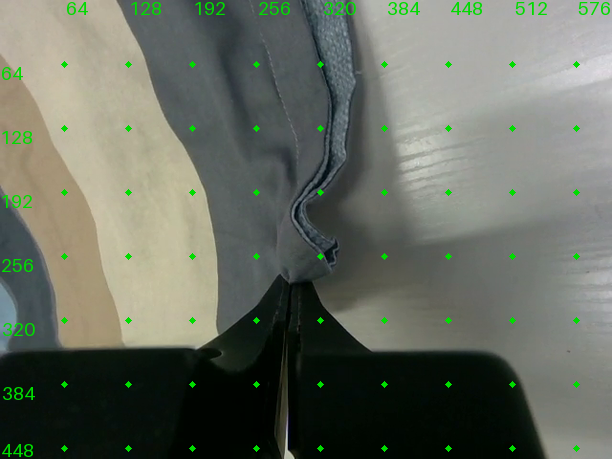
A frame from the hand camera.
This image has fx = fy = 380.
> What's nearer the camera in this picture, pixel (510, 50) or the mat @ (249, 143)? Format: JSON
{"value": "pixel (510, 50)"}
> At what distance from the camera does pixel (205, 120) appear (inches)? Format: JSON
{"value_in": 7.0}
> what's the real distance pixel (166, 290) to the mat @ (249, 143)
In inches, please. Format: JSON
{"value_in": 4.8}
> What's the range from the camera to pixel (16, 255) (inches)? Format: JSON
{"value_in": 13.7}
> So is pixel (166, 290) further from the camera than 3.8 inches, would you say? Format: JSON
{"value": true}
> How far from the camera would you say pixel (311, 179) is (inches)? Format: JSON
{"value_in": 5.7}
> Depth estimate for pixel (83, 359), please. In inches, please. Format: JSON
{"value_in": 1.3}
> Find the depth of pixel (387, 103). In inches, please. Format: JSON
{"value_in": 5.7}
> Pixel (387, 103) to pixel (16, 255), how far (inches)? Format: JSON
{"value_in": 14.5}
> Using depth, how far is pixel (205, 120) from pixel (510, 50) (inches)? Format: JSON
{"value_in": 5.0}
